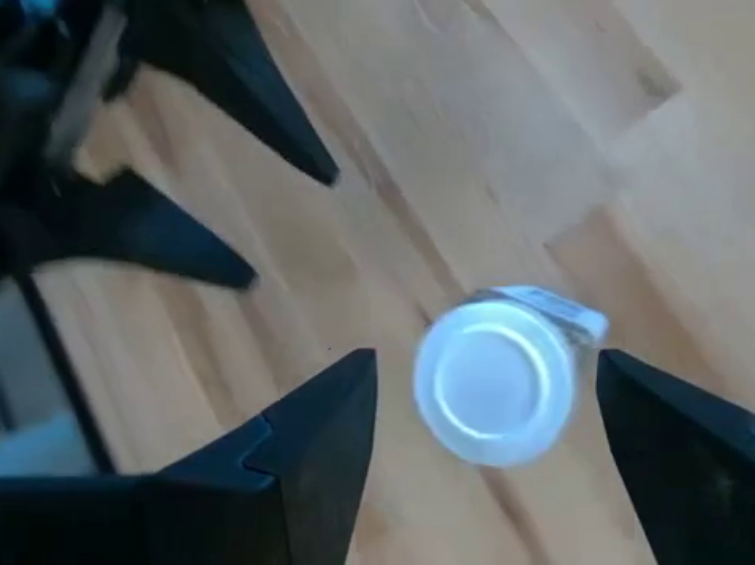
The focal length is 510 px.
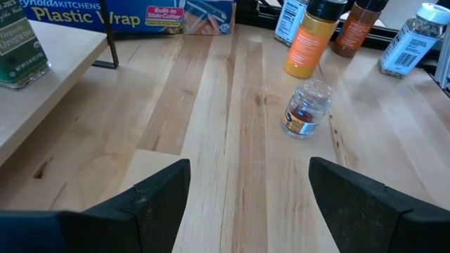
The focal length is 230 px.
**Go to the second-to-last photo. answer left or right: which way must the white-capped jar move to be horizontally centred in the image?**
left

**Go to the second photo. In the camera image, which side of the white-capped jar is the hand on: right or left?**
left

